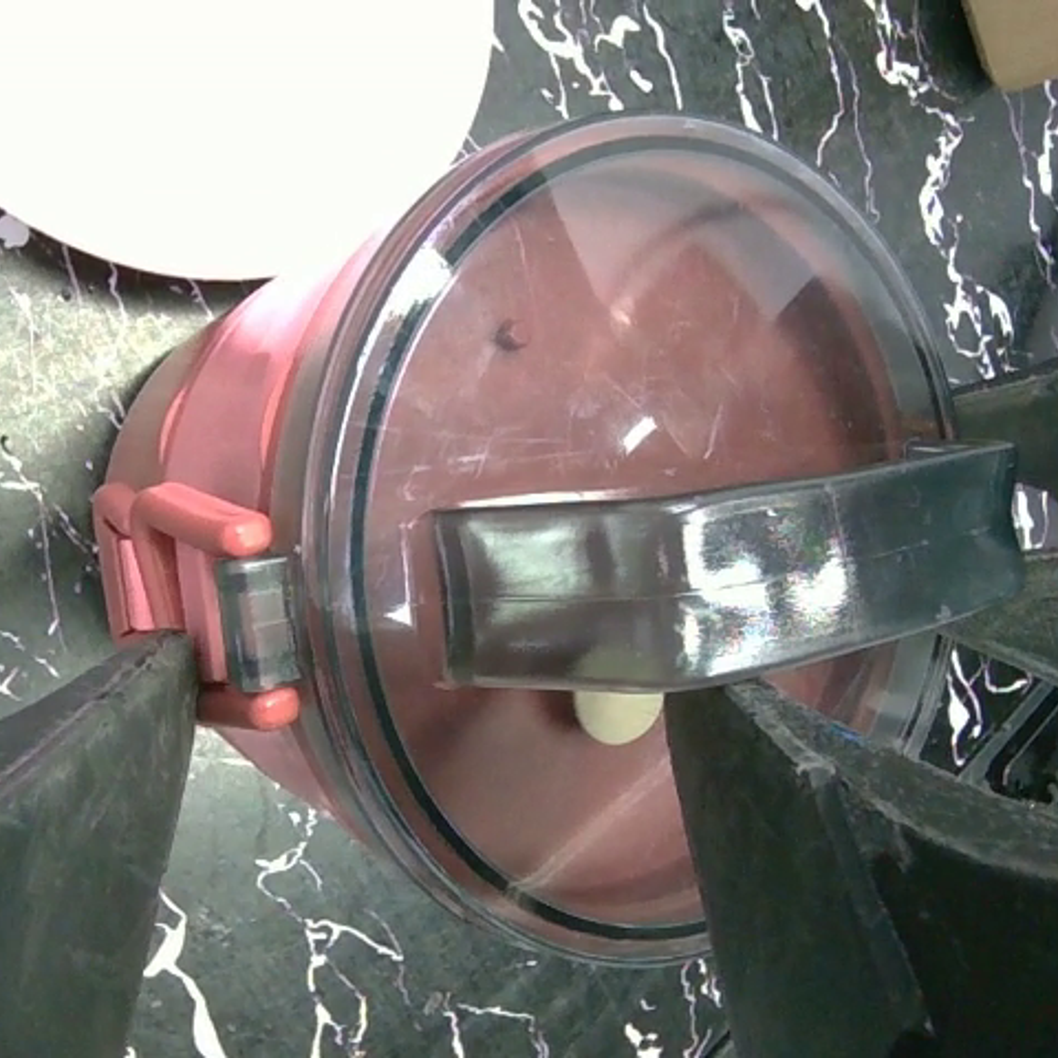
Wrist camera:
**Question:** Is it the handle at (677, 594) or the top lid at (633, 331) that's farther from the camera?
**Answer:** the top lid

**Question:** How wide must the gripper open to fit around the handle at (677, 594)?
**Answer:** approximately 2.3 centimeters

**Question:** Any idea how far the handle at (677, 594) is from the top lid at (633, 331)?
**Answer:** approximately 6.3 centimeters

